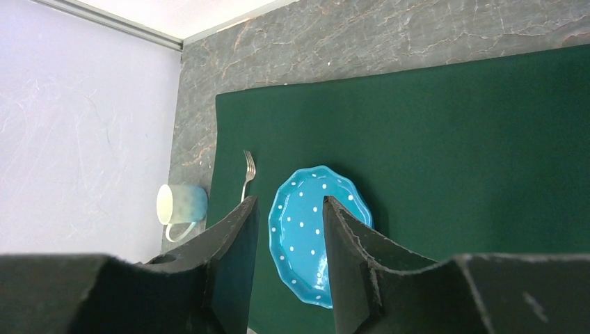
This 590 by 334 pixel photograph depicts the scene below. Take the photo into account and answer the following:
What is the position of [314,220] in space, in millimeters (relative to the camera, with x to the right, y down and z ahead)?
(32, 79, 452)

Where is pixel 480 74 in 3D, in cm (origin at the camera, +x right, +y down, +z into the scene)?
(18.7, -9.4, 29.9)

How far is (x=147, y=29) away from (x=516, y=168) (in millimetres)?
919

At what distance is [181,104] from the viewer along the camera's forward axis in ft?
2.760

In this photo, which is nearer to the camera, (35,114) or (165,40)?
(35,114)

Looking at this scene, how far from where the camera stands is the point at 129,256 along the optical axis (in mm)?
909

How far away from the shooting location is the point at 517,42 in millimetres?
297

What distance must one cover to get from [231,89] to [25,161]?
0.532 metres

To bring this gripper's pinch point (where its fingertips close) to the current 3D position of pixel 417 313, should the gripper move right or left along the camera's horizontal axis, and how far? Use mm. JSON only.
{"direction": "right", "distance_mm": 20}

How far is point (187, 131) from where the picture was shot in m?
0.802

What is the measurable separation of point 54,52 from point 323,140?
72.2 centimetres

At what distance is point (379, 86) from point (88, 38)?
77.9cm

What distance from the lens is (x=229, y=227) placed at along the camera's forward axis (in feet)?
0.330

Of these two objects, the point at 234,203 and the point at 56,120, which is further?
the point at 56,120

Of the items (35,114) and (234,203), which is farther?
(35,114)

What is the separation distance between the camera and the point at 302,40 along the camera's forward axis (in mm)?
513

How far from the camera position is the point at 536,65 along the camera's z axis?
26.9 centimetres

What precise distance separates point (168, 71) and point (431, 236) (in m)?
0.872

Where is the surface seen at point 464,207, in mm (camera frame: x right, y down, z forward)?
(180, 41, 316)

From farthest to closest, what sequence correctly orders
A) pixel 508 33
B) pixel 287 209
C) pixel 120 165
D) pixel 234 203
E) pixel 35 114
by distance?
pixel 120 165 > pixel 35 114 > pixel 234 203 > pixel 287 209 > pixel 508 33

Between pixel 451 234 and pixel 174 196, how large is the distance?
53.2 cm

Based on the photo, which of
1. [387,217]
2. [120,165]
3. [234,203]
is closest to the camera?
[387,217]

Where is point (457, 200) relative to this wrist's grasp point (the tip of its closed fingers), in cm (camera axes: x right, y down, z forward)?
(17.8, 1.8, 17.2)

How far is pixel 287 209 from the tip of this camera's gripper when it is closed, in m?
0.346

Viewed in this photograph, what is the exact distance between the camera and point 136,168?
0.889m

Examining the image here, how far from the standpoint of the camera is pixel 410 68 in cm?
37.5

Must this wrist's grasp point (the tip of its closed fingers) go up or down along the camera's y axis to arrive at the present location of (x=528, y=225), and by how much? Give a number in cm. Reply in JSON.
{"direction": "down", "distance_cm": 3.7}
